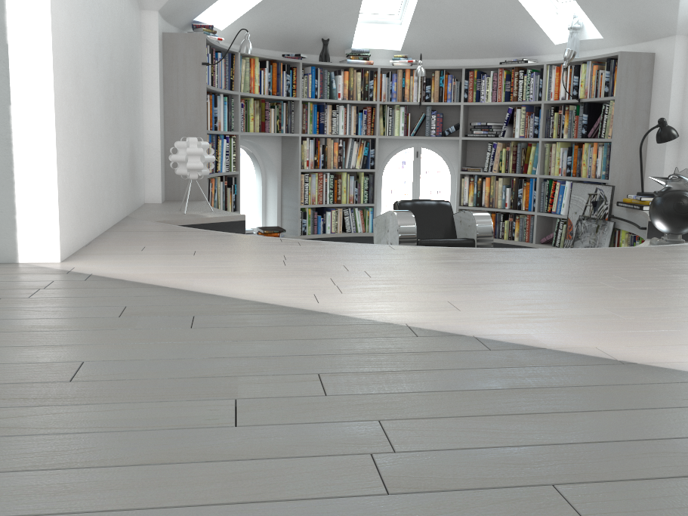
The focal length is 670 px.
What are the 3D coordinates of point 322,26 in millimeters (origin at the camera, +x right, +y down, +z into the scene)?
(-233, -2462, 7056)

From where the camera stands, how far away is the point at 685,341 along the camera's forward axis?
1.82m

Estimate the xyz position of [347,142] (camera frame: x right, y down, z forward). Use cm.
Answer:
(3, -132, 759)

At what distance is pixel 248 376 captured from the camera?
1.48 meters

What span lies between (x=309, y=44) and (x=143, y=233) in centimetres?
431

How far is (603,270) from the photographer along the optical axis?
282 centimetres

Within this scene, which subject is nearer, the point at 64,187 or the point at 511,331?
the point at 511,331

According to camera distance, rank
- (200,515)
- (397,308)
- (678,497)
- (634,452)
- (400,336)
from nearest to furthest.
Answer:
(200,515) < (678,497) < (634,452) < (400,336) < (397,308)

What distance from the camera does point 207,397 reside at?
1.35 m

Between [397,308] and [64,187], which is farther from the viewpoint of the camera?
[64,187]

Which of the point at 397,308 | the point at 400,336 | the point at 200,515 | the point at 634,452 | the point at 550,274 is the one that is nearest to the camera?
the point at 200,515

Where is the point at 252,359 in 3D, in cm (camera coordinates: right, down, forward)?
(-22, 24, 159)

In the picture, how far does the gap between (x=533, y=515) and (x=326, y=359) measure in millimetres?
728

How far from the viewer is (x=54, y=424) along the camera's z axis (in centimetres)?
121

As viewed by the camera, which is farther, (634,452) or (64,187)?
(64,187)

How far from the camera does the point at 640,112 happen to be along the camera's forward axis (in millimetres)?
6100

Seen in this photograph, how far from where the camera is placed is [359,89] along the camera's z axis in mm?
7401

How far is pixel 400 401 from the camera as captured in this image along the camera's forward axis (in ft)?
4.45

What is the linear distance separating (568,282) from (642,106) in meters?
4.26

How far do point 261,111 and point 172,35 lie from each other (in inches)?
63.2

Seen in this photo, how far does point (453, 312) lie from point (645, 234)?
3.84 meters

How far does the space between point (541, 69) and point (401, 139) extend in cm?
178

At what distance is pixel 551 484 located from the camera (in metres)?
1.04
